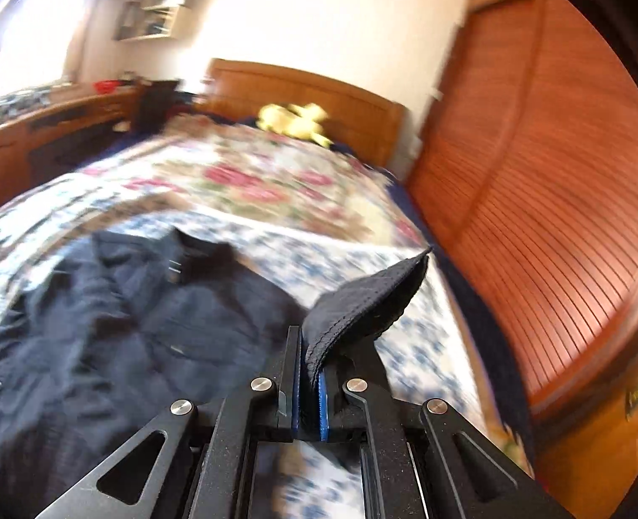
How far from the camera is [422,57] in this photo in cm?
132.4

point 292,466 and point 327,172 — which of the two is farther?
point 327,172

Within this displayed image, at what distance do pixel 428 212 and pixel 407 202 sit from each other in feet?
0.421

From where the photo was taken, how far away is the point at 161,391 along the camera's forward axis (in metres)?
0.261

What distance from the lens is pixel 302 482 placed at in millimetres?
231

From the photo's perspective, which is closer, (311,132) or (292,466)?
(292,466)

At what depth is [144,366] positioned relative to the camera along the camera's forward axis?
0.920ft

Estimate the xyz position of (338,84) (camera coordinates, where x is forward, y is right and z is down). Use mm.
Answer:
(1464, 146, -1180)

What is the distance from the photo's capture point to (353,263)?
25.21 inches

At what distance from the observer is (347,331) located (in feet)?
0.303

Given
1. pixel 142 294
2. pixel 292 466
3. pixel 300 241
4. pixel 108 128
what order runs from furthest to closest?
pixel 108 128 → pixel 300 241 → pixel 142 294 → pixel 292 466

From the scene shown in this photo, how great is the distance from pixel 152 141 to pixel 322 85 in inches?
44.54

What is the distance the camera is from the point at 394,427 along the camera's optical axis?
0.058 metres

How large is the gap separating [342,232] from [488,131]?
749mm

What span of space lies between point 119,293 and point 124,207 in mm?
309

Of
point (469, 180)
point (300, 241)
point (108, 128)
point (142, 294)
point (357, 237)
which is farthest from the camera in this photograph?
point (108, 128)

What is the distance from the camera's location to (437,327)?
1.620ft

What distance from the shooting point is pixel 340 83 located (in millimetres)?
1460

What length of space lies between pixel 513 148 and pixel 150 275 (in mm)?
1073

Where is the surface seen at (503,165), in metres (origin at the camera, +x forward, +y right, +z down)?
(0.679, 0.636, -0.321)

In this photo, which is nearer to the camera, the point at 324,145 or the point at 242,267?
the point at 242,267

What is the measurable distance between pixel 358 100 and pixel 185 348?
1756mm

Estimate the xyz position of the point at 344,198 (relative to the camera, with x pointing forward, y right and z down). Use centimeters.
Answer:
(101.4, 10.2, -24.2)
